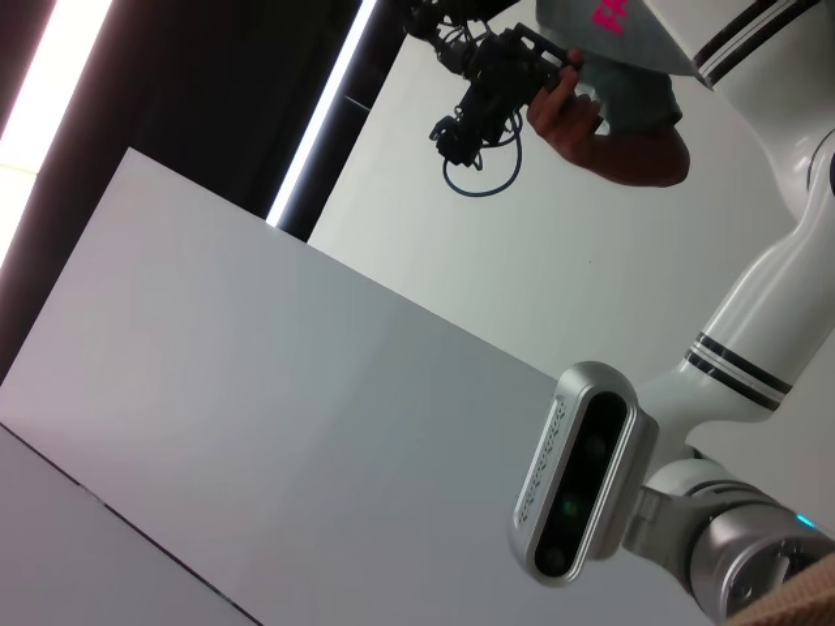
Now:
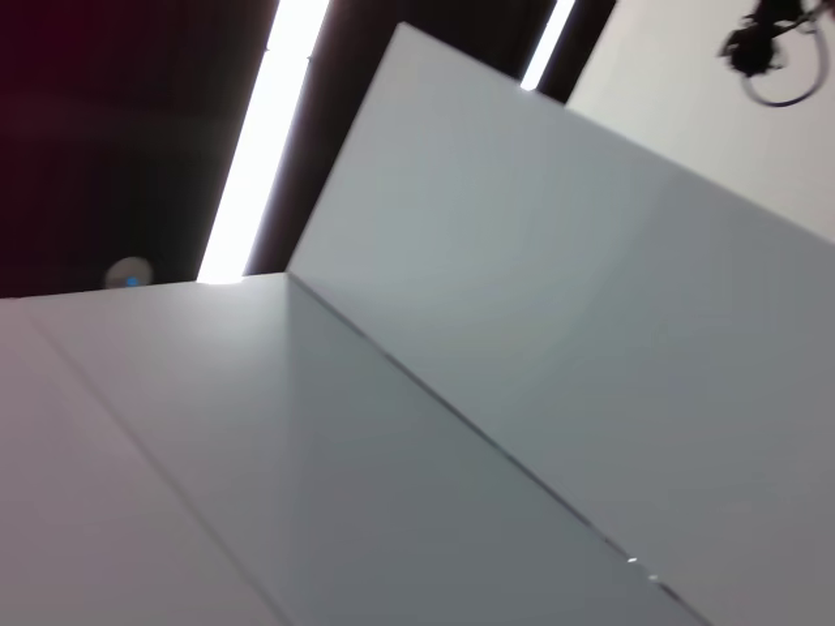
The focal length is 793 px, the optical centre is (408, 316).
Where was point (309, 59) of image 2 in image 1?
[38, 175]
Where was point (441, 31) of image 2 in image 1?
[183, 157]
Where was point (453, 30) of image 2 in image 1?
[195, 157]
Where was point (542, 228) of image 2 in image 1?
[276, 362]
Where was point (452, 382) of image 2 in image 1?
[180, 531]
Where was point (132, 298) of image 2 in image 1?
out of view
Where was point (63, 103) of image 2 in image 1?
out of view
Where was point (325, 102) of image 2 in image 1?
[52, 220]
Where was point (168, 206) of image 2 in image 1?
out of view
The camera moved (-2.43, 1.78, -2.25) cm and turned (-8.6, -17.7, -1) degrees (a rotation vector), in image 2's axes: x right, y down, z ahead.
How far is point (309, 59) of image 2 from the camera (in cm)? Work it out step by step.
Same point in image 1: (38, 175)
Lens distortion: small
Without the rotation = (38, 175) rotated by (8.6, 17.7, 1) degrees = (302, 61)
Parallax in x = 302 - 309 = -7 px, too small to triangulate
Depth by eye ≈ 331.7 cm
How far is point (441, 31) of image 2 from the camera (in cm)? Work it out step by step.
Same point in image 1: (183, 157)
Lens distortion: small
Without the rotation = (183, 157) rotated by (8.6, 17.7, 1) degrees = (434, 34)
Parallax in x = 434 - 441 = -7 px, too small to triangulate
Depth by eye ≈ 387.1 cm
